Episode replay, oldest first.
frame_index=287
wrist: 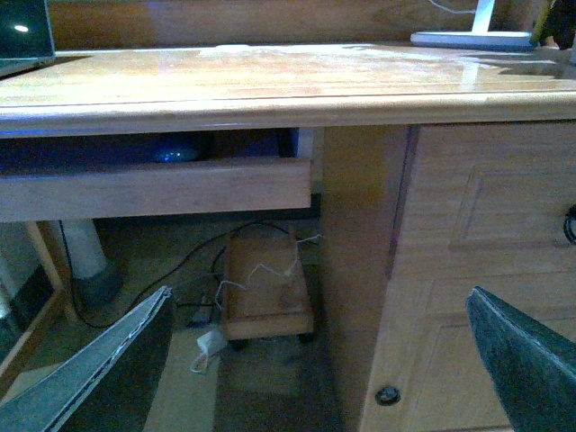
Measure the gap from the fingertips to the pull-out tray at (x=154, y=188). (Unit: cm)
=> 28.1 cm
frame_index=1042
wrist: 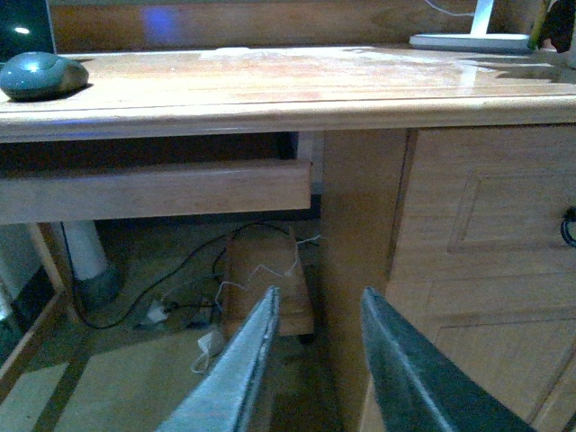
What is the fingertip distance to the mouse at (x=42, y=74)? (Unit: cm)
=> 37.5 cm
